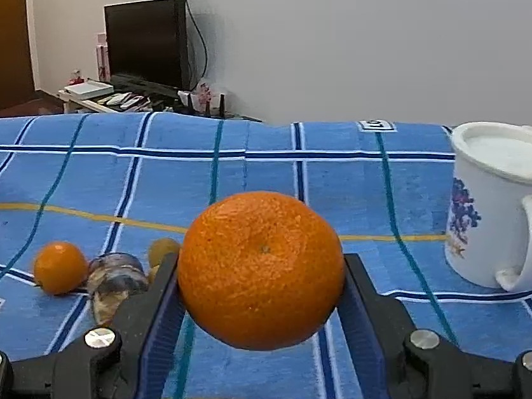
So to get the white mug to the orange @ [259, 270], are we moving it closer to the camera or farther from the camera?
closer

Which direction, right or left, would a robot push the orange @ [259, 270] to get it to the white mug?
right

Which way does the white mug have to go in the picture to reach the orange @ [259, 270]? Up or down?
down

